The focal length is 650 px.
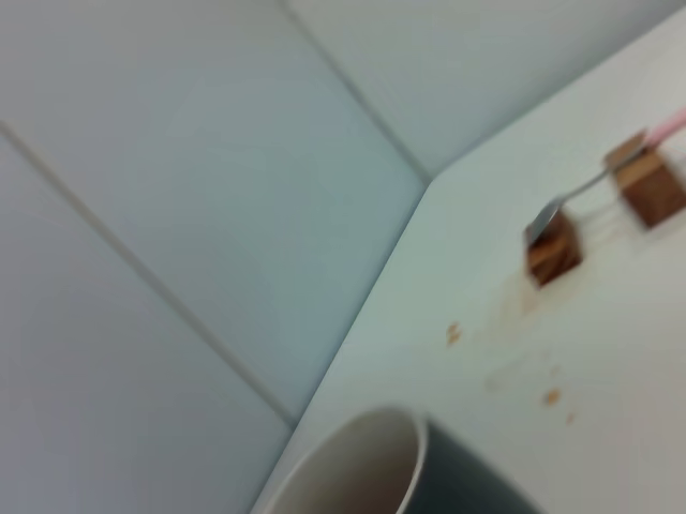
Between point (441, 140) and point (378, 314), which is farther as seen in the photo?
point (441, 140)

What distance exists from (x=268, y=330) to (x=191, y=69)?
0.815 feet

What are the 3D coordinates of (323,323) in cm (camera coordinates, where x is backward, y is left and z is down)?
(-57.6, 1.1, 5.7)

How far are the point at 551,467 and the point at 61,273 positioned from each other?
321mm

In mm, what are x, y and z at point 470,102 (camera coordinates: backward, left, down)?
(-729, -149, -176)

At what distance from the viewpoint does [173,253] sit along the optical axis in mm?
498

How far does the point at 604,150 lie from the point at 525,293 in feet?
0.496

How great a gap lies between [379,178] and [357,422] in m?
0.517

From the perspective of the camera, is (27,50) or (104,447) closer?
(104,447)

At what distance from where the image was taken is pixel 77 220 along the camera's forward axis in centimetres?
45.6

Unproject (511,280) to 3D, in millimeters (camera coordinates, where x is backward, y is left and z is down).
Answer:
(-436, -117, 14)

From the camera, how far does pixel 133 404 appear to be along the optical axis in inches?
16.93

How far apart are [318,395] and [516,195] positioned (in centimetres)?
23.4

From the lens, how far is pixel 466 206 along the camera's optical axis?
0.626 meters

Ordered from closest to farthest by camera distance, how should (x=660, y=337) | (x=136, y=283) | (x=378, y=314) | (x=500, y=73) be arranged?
(x=660, y=337)
(x=136, y=283)
(x=378, y=314)
(x=500, y=73)

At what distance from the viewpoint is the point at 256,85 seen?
644mm

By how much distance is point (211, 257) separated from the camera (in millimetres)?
521

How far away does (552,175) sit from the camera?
525 millimetres

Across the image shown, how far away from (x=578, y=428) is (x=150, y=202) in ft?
1.147

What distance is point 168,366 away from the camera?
0.458m

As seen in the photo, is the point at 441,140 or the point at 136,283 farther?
the point at 441,140

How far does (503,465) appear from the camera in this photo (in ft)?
0.990

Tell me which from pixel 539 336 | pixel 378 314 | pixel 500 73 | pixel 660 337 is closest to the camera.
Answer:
pixel 660 337
